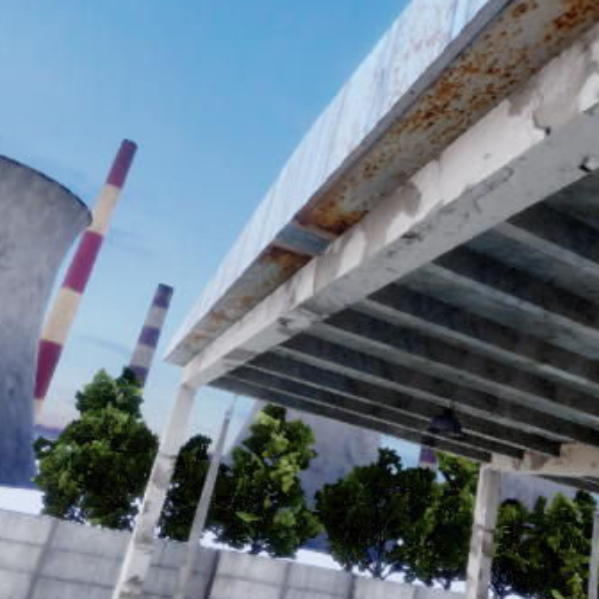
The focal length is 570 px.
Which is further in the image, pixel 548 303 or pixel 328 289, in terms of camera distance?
pixel 548 303

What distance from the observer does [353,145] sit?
3346 millimetres

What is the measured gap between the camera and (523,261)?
199 inches

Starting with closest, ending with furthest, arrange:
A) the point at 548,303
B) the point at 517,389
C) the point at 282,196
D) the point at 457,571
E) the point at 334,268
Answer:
1. the point at 334,268
2. the point at 282,196
3. the point at 548,303
4. the point at 517,389
5. the point at 457,571

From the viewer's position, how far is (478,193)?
8.87 feet

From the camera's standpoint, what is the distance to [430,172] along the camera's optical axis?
3.18 metres

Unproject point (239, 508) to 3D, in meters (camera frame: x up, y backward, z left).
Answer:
(-9.44, -25.76, 2.56)

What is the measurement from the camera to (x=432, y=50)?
103 inches

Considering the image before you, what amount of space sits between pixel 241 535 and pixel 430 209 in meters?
27.6

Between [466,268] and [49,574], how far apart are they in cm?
2100

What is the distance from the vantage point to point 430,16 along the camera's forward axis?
9.18ft

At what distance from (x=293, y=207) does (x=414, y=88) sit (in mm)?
1781

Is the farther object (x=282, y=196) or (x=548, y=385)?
(x=548, y=385)

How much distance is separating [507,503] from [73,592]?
2652cm

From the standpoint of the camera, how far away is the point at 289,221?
4.38 m

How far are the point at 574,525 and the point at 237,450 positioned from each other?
21.9m

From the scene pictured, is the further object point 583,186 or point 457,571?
point 457,571

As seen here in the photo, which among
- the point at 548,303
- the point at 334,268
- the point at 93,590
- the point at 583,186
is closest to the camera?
the point at 583,186

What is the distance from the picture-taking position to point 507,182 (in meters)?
2.57

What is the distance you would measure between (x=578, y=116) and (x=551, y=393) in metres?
6.46

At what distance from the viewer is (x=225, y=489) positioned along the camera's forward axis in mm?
25170

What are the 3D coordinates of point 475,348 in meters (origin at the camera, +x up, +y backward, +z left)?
(-0.64, -7.26, -2.32)

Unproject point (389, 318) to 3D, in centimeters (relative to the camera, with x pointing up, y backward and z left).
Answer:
(-24, -695, -114)
